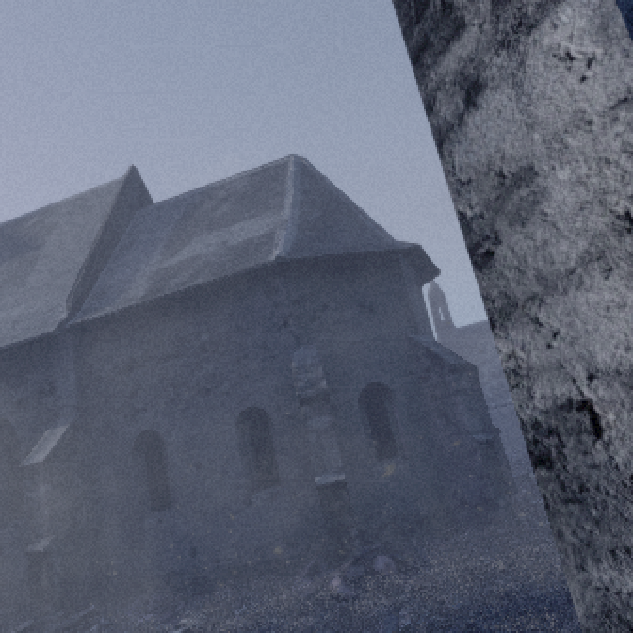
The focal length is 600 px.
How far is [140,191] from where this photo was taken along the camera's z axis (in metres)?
21.4

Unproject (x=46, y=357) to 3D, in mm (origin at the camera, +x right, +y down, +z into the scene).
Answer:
(-7055, 1020, 16256)

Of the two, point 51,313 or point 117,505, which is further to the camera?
point 51,313

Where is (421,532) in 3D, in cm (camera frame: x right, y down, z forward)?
(246, 497, 1413)

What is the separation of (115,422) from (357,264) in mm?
7328

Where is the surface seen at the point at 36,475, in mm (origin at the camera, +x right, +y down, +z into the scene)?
(-6398, 3622, 14386)

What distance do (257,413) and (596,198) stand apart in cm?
1394

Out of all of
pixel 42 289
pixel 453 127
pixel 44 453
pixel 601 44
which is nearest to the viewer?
pixel 601 44

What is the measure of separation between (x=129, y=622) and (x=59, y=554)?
2.35m

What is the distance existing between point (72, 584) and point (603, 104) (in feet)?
51.8

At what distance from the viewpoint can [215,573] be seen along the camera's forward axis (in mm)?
14288

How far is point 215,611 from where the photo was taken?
11819 millimetres

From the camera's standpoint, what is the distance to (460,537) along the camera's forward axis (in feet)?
41.7

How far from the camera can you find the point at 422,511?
14273 mm

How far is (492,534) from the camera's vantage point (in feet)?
40.6

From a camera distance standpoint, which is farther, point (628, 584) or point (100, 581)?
point (100, 581)

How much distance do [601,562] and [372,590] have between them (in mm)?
9915

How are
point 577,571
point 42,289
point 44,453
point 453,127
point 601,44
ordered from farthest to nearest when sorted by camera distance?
point 42,289
point 44,453
point 453,127
point 577,571
point 601,44

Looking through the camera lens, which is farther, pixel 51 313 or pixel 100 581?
pixel 51 313

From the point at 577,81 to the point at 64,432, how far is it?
1585cm

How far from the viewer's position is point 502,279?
1.39 metres

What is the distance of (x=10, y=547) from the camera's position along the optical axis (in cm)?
1580

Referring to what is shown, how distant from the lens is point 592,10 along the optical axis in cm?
104
